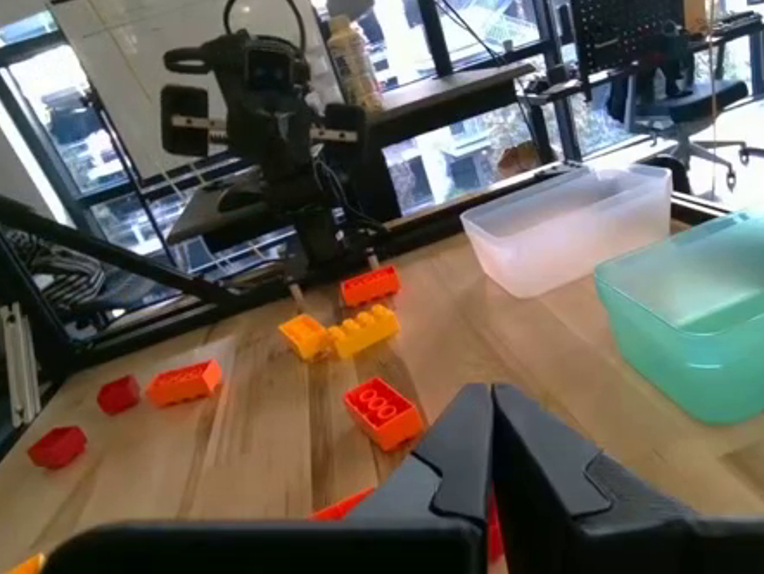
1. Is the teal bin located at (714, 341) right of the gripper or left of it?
My answer: right.
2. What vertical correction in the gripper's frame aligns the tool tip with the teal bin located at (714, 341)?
Go 5.9 cm down.
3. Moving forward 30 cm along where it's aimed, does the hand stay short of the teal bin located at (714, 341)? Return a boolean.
False
